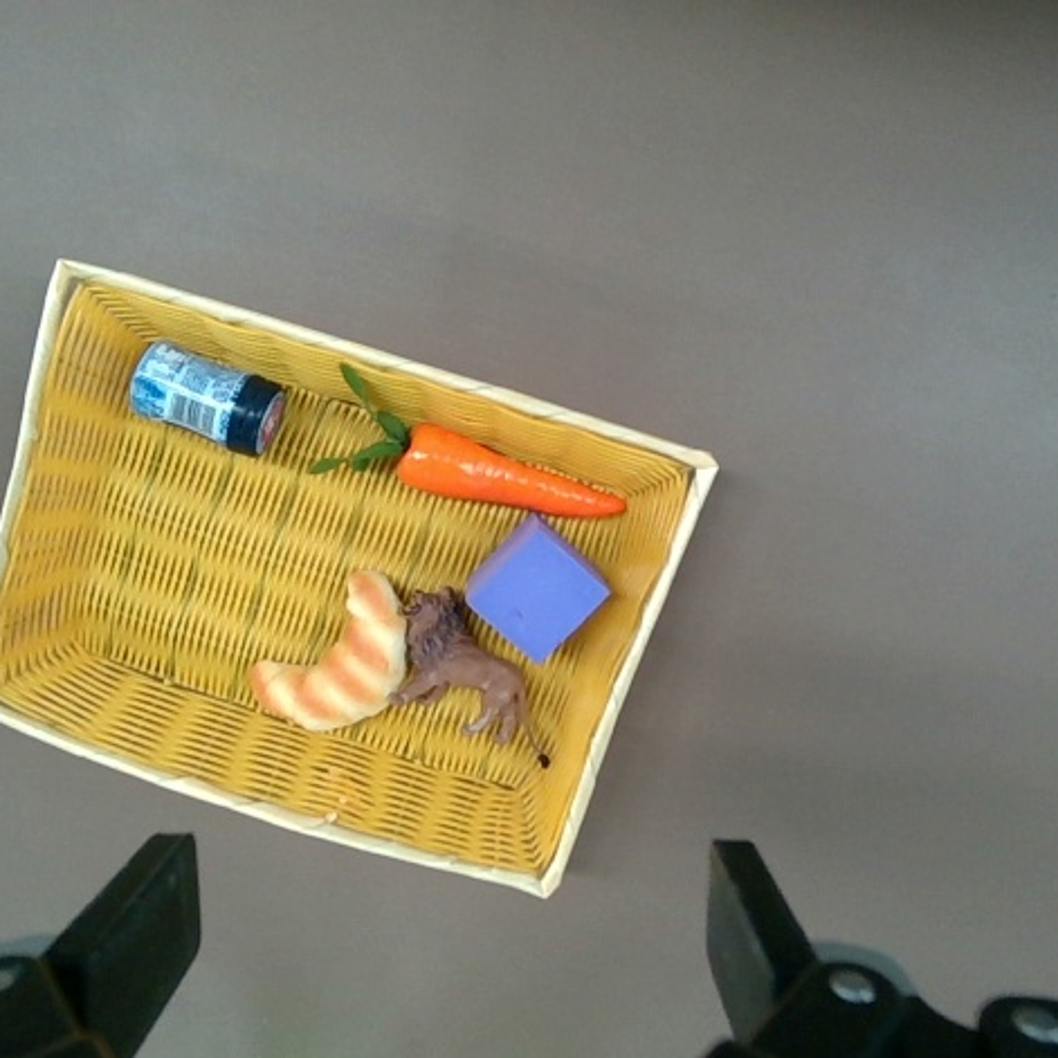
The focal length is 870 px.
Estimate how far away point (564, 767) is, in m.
0.531
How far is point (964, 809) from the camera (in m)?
0.590
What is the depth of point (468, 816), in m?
0.541
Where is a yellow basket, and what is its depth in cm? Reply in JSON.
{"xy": [167, 560], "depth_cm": 56.8}
